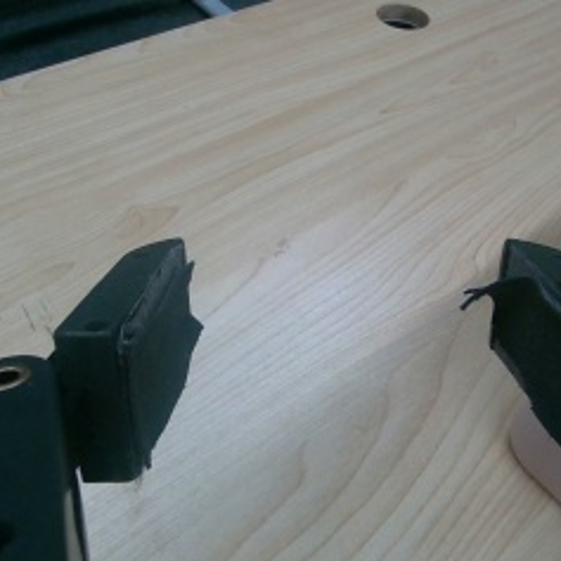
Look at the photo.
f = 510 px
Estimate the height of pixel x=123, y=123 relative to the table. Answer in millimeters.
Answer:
approximately 0 millimetres
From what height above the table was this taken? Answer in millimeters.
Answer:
approximately 224 millimetres
